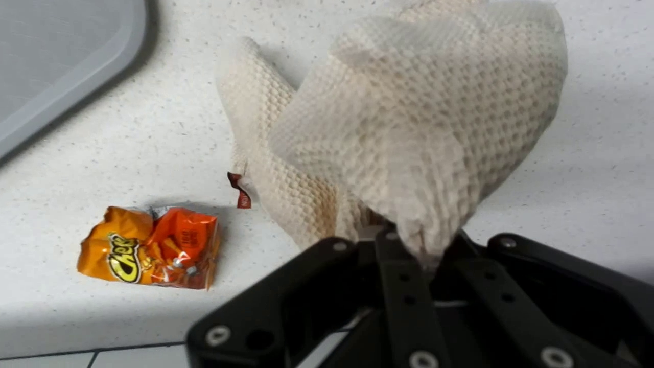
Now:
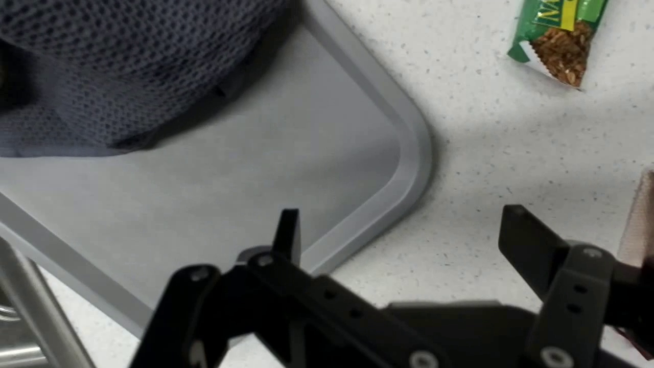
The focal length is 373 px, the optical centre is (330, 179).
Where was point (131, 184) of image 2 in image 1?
out of view
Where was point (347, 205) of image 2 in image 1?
[72, 55]
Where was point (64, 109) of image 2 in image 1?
out of view
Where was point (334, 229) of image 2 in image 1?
[60, 80]
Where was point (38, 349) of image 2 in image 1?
out of view
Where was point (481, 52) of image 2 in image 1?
out of view
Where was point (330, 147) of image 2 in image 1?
out of view
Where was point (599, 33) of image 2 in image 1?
out of view
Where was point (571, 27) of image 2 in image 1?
out of view
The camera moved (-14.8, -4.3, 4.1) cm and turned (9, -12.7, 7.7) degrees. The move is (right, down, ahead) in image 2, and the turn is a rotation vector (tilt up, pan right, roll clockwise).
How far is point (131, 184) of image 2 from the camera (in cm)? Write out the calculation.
Same point in image 1: out of view, so can't triangulate
Depth by eye ≈ 29.1 cm
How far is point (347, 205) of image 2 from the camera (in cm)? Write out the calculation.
Same point in image 1: (72, 55)
Lens distortion: small
With the camera's turn undone = (72, 55) rotated by (-9, 12.7, -7.7) degrees = (177, 153)
Shift in x = 177 - 347 = -170 px
Pixels from centre = 177 - 330 = -153 px
Depth = (focal length × move right - pixels from centre × move ahead) / shift = (373 × (-14.8) - (-153) × 4.1) / (-170) = (-5520.4 - (-627.3)) / (-170) = -4893.1 / (-170) = 28.8 cm
